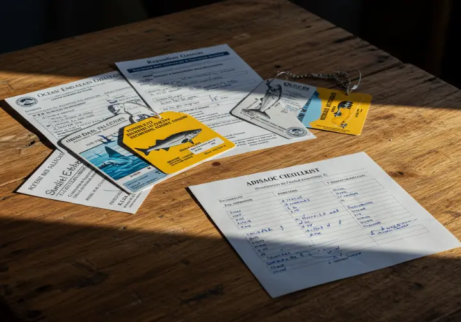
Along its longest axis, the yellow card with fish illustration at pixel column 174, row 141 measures 13 centimetres.
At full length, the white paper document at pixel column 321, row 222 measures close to 27 centimetres.
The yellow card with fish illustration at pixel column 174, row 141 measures 7 centimetres across.
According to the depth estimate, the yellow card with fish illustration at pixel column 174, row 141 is 114 centimetres from the camera.
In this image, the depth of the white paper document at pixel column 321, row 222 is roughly 103 centimetres.
